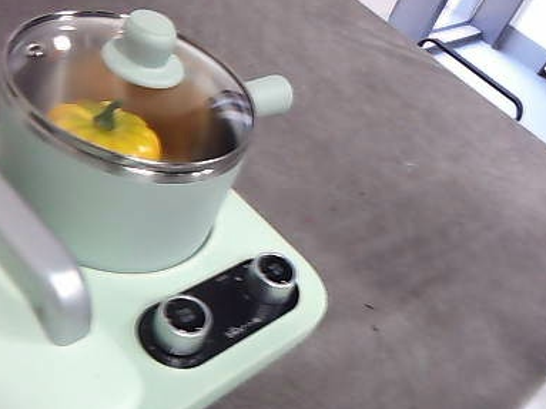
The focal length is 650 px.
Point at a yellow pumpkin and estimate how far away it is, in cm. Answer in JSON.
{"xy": [117, 130], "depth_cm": 42.0}
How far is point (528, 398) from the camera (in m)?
0.546
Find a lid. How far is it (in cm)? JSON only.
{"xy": [114, 84], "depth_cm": 38.8}
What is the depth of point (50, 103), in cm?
39.9
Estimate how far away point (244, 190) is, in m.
0.606
